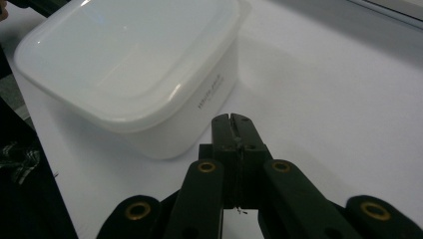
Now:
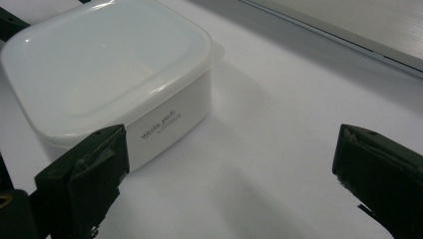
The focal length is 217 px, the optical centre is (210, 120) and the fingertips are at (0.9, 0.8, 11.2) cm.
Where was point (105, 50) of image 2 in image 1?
[128, 32]
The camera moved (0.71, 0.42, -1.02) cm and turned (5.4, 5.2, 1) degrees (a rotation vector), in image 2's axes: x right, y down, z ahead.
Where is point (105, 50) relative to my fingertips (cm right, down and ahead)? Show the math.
Same point in image 1: (128, 32)
Lens distortion: small
With the camera's turn undone = (128, 32) rotated by (-5.4, -5.2, -1) degrees = (106, 54)
Disparity in y = 54 − 50 = 4 px, too small to triangulate
Depth by eye ≈ 13.9 cm
Right of the camera = (x − centre x) × depth / focal length = (105 − 210) × 13.9 / 217 = -6.7 cm
Down from the camera = (y − centre y) × depth / focal length = (50 − 120) × 13.9 / 217 = -4.5 cm
From the fingertips = (right, down, depth) − fingertips = (-6.7, -4.5, 13.9) − (0.9, 0.8, 11.2) = (-7.6, -5.3, 2.7) cm
Between the fingers? no
